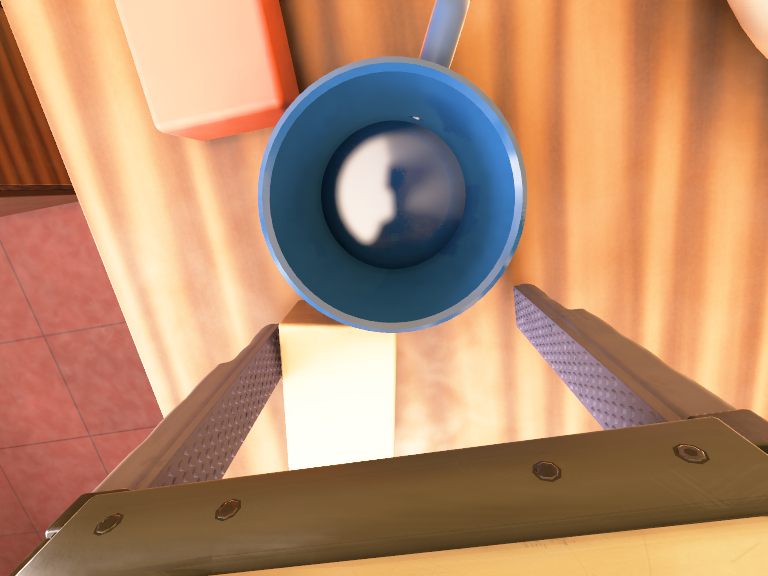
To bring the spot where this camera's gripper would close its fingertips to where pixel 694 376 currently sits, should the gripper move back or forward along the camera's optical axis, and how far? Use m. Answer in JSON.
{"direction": "forward", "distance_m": 0.022}

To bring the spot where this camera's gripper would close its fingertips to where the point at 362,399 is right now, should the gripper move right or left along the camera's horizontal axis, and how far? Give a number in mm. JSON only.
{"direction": "left", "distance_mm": 19}

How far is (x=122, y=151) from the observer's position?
0.667ft

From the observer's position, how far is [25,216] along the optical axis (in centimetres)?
102.7

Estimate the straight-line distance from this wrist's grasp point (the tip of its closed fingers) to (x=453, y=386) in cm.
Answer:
6.3

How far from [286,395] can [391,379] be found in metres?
0.06

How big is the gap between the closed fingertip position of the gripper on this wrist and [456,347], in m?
0.05

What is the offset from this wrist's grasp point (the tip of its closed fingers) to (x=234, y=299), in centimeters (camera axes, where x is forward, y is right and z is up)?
(1.8, -9.9, 1.3)

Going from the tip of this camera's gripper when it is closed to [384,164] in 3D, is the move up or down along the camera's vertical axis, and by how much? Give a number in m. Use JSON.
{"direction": "up", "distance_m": 0.086}

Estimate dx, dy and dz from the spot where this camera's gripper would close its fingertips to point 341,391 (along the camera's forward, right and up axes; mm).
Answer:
(-13, -30, -34)

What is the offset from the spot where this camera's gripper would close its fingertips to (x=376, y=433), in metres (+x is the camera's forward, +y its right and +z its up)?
(-0.006, -0.012, -0.059)

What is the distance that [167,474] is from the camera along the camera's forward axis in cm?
10.4

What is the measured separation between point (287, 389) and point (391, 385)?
55 millimetres

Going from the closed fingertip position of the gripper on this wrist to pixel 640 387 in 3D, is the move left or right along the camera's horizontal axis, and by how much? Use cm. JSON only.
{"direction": "right", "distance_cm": 6.1}

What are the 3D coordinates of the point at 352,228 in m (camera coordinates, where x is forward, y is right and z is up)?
(0.205, -0.017, 0.033)

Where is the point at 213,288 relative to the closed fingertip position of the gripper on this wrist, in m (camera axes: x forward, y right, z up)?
(0.016, -0.111, 0.020)

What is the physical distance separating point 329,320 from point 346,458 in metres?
0.08

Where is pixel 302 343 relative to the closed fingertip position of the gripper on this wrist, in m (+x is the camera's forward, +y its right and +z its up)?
(-0.019, -0.049, -0.008)

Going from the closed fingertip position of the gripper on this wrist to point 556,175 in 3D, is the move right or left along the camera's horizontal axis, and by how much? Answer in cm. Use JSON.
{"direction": "right", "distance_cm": 8.5}

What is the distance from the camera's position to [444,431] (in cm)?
24.6
